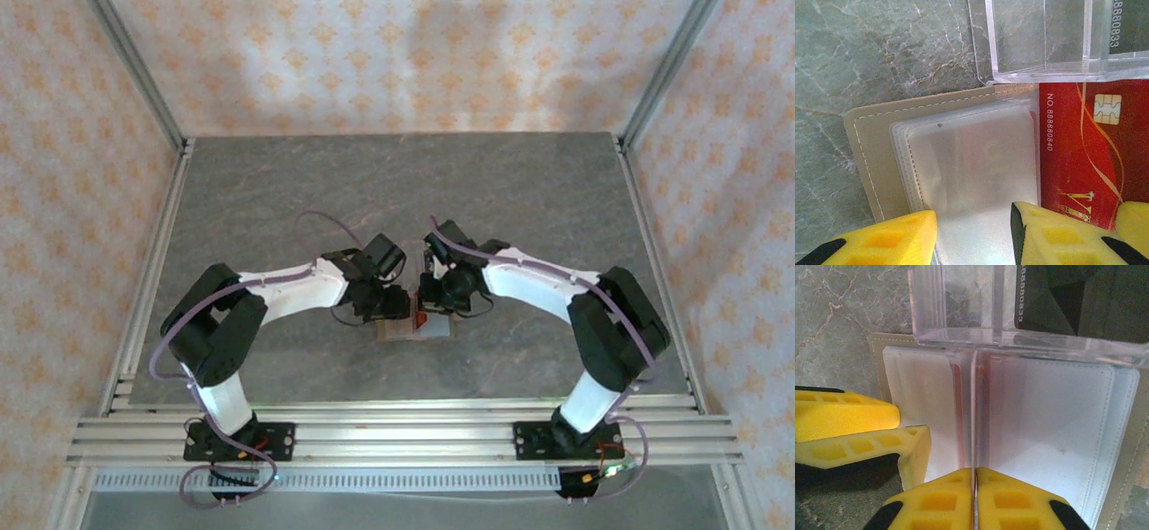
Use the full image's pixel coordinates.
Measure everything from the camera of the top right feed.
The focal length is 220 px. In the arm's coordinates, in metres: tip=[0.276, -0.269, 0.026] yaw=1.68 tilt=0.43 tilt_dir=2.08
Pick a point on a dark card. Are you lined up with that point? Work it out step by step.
Dark card: pixel (1130, 25)
Going straight down, the gripper lands at: (967, 205)
Offset right in the image ≈ 0.059 m
Offset up in the image ≈ 0.075 m
Image right, in the arm's axes = (cos(yaw), sin(yaw)) = (cos(1.68), sin(1.68)) = (-0.109, 0.994)
Image up, in the arm's axes = (-sin(yaw), cos(yaw)) = (-0.994, -0.109)
Move = offset right · image right + offset up · image up = 0.059 · (-0.109, 0.994) + 0.075 · (-0.994, -0.109) = (-0.081, 0.050) m
New position = tip + move = (0.276, -0.269) + (-0.081, 0.050) = (0.195, -0.219) m
Distance to move = √((-0.081)² + 0.050²) = 0.095 m
Lined up (within 0.02 m)? 0.095 ≥ 0.02, so no
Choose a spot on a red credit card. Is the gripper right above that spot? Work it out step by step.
Red credit card: pixel (1082, 159)
Going straight down, the gripper lands at: (967, 205)
Offset right in the image ≈ 0.044 m
Offset up in the image ≈ 0.022 m
Image right, in the arm's axes = (cos(yaw), sin(yaw)) = (cos(1.68), sin(1.68)) = (-0.109, 0.994)
Image up, in the arm's axes = (-sin(yaw), cos(yaw)) = (-0.994, -0.109)
Move = offset right · image right + offset up · image up = 0.044 · (-0.109, 0.994) + 0.022 · (-0.994, -0.109) = (-0.027, 0.041) m
New position = tip + move = (0.276, -0.269) + (-0.027, 0.041) = (0.249, -0.228) m
Distance to move = √((-0.027)² + 0.041²) = 0.049 m
Lined up (within 0.02 m)? 0.049 ≥ 0.02, so no
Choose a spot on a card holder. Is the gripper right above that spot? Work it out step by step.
Card holder: pixel (870, 166)
Going straight down, the gripper lands at: (967, 205)
Offset right in the image ≈ -0.038 m
Offset up in the image ≈ 0.022 m
Image right, in the arm's axes = (cos(yaw), sin(yaw)) = (cos(1.68), sin(1.68)) = (-0.109, 0.994)
Image up, in the arm's axes = (-sin(yaw), cos(yaw)) = (-0.994, -0.109)
Move = offset right · image right + offset up · image up = -0.038 · (-0.109, 0.994) + 0.022 · (-0.994, -0.109) = (-0.018, -0.040) m
New position = tip + move = (0.276, -0.269) + (-0.018, -0.040) = (0.258, -0.309) m
Distance to move = √((-0.018)² + (-0.040)²) = 0.044 m
Lined up (within 0.02 m)? 0.044 ≥ 0.02, so no
